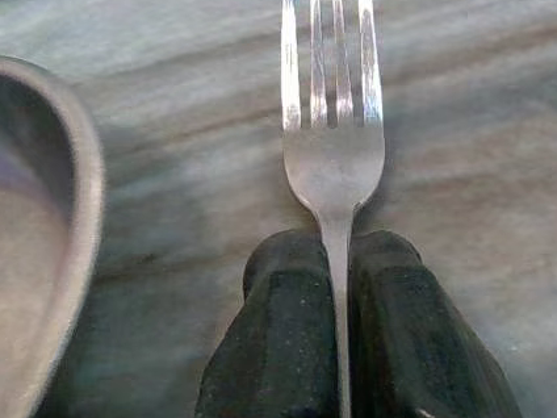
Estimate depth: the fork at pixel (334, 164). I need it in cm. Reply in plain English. The camera is 12.7 centimetres from the fork at pixel (334, 164).
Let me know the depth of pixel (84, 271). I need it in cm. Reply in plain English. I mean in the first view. Around 7.9 centimetres.
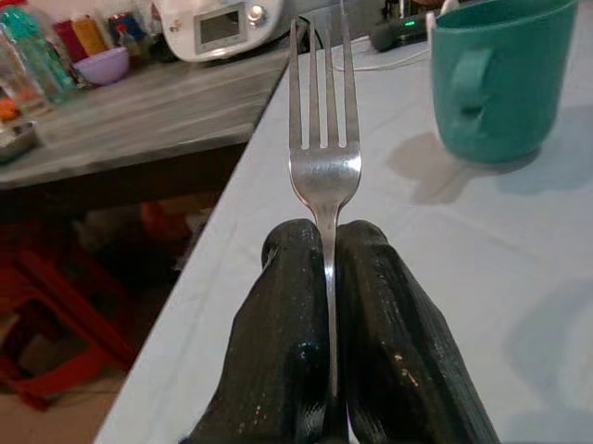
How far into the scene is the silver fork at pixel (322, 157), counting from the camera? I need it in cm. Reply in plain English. The depth is 11.9 centimetres.
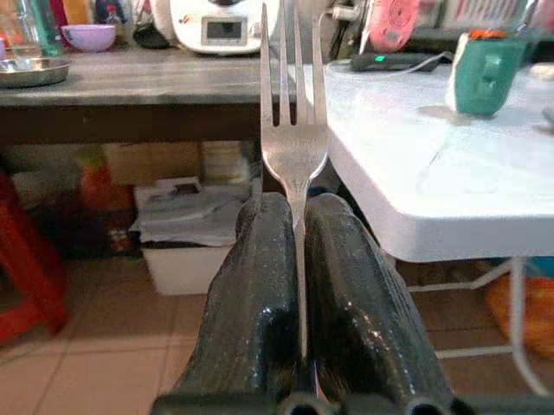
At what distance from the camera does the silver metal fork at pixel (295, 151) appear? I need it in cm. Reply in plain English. 11.6 centimetres or so.
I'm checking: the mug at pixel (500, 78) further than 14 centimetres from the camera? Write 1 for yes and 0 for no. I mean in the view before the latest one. 1
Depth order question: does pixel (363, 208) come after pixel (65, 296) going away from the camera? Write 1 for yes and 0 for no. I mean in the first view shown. 1
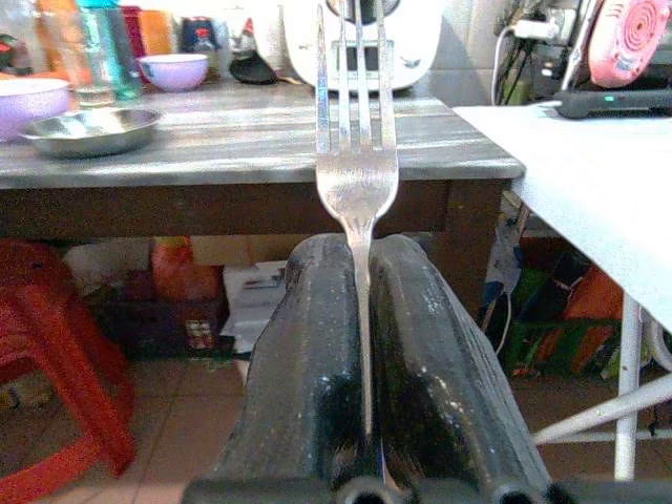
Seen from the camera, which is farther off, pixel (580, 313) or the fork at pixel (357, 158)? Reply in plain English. The more distant is pixel (580, 313).
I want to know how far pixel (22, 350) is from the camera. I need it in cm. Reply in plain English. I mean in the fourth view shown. Its depth is about 69.4 centimetres.
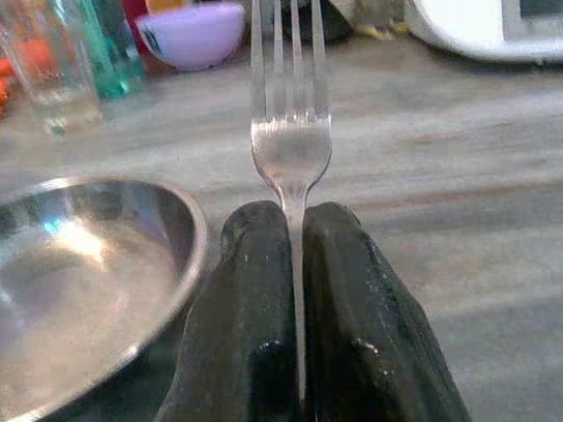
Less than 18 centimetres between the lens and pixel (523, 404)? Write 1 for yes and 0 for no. 1
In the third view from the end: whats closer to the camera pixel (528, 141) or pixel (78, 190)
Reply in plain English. I'd say pixel (528, 141).
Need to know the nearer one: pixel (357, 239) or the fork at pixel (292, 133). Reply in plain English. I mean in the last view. Closer: pixel (357, 239)
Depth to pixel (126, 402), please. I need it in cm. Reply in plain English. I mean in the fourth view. 99.9 centimetres from the camera.
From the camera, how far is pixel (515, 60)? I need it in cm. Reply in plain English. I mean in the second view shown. It's about 20.2 centimetres away.
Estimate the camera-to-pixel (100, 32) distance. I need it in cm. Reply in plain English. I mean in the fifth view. Maybe 41.7 centimetres.
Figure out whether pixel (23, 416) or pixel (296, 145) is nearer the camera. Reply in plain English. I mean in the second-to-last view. pixel (296, 145)
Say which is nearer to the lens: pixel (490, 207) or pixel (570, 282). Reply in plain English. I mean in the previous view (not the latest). Pixel (490, 207), it seems.
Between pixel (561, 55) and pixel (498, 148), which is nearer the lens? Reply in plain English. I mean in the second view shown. Should be pixel (561, 55).
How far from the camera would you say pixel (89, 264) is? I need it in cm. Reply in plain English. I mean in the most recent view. Roughly 19.3 centimetres.
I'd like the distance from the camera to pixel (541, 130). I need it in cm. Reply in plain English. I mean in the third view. 43.2 centimetres or so.
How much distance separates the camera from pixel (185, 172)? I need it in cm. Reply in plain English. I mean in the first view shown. About 12.6 centimetres from the camera.
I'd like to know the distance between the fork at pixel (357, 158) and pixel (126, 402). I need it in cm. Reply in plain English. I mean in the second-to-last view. It comes to 108.6 centimetres.
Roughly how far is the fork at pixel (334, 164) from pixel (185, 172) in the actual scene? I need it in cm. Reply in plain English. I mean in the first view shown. Straight line: 3.5 centimetres.
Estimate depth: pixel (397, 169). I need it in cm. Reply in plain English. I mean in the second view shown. Roughly 28.3 centimetres from the viewpoint.
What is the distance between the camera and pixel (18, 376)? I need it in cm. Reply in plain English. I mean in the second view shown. Looks like 101.6 centimetres.
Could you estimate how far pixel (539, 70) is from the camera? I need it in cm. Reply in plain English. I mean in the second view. Somewhere near 20.8 centimetres.
